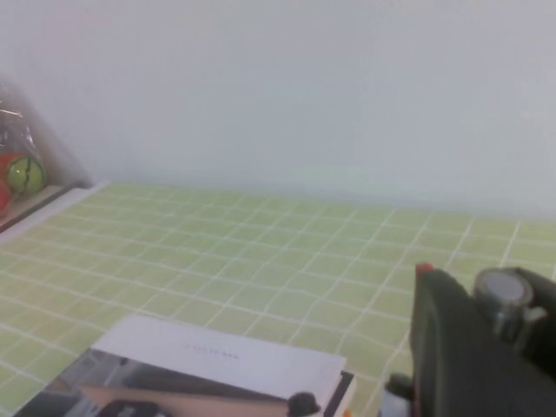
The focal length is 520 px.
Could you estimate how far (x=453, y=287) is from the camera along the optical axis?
104mm

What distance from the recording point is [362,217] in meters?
0.675

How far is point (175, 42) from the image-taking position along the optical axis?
0.720 metres

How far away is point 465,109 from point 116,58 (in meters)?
0.506

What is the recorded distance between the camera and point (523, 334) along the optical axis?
9.6 cm

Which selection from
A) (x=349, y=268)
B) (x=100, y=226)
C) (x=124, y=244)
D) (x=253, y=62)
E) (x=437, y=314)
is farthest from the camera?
(x=100, y=226)

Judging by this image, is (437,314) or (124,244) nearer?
(437,314)

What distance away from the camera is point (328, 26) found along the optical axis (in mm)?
597

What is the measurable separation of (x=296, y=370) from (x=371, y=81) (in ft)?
1.221

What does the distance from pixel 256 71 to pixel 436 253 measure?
320 millimetres

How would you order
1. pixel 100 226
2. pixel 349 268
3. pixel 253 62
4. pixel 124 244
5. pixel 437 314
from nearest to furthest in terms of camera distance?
pixel 437 314 < pixel 349 268 < pixel 253 62 < pixel 124 244 < pixel 100 226

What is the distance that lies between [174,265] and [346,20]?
1.157 ft

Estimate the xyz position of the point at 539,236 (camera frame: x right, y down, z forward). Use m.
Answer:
(0.290, 0.024, 0.574)

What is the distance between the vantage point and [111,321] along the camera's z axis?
57.1cm

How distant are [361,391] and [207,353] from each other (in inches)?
5.07

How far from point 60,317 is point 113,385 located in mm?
245

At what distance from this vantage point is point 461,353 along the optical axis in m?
0.079

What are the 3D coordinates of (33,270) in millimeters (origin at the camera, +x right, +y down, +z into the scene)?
(-322, 76, 718)

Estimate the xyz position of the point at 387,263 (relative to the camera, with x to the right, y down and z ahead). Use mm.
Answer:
(126, 54, 574)

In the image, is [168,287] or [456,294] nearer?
[456,294]

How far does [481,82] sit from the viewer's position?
548 millimetres

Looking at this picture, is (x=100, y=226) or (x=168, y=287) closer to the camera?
(x=168, y=287)

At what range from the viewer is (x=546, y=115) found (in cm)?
53.8
